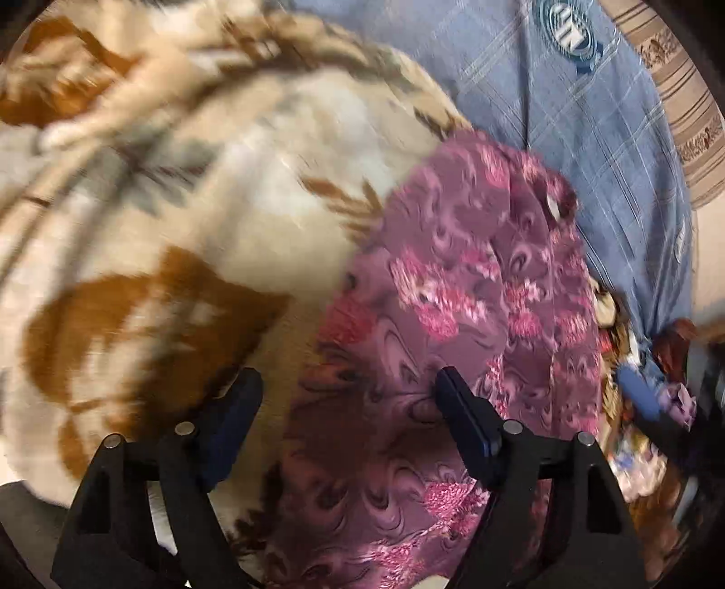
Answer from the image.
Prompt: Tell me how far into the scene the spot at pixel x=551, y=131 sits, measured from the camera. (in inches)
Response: The spot at pixel x=551, y=131 sits about 11.5in away.

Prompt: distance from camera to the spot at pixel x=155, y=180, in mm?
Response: The camera is 107mm from the spot at pixel x=155, y=180.

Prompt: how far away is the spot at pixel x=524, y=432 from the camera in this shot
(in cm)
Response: Estimated at 7.0cm.

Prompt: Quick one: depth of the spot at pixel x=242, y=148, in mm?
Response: Its depth is about 132mm.

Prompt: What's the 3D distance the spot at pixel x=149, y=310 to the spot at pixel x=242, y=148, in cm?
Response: Best guess: 9.9cm.

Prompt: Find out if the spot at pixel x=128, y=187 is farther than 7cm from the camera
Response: yes

